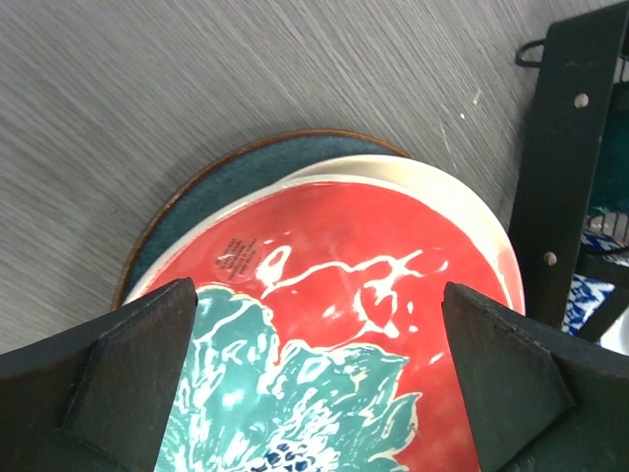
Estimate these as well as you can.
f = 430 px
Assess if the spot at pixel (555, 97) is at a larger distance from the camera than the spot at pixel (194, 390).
yes

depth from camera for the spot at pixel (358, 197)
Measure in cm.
19.4 centimetres

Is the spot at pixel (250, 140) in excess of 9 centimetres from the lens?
yes

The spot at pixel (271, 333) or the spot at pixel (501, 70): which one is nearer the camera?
the spot at pixel (271, 333)

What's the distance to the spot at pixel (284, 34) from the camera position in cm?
22.2 centimetres

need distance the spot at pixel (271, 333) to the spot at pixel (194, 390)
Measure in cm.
4.3 centimetres

